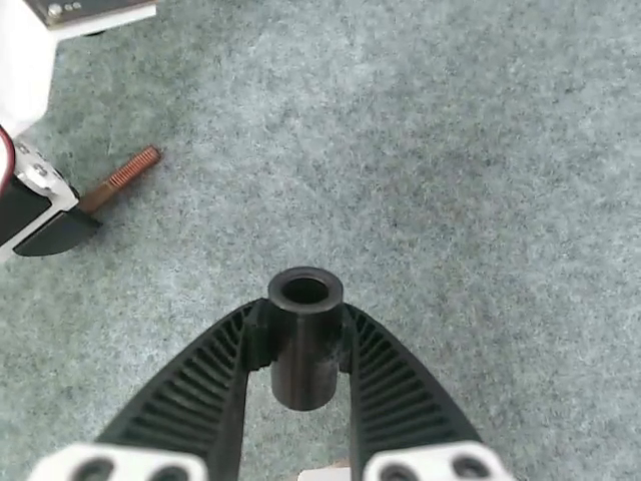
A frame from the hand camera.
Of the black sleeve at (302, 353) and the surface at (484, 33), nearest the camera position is the black sleeve at (302, 353).
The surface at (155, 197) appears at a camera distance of 24.4 cm.
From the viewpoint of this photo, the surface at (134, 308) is 23.9 cm away.
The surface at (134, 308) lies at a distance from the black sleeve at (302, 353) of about 15.6 cm.
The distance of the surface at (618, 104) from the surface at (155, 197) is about 24.8 cm.
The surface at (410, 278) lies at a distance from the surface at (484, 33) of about 13.6 cm.
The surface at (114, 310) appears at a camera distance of 23.9 cm.
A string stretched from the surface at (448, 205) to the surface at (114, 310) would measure 18.3 cm.
